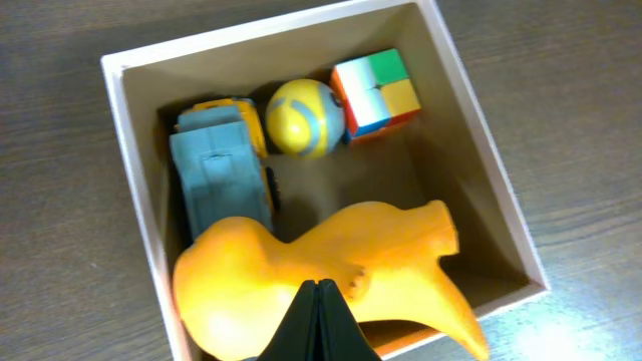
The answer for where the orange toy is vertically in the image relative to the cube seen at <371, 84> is down.
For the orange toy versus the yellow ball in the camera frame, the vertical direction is down.
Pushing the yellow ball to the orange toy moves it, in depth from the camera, closer
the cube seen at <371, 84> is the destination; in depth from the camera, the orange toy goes farther
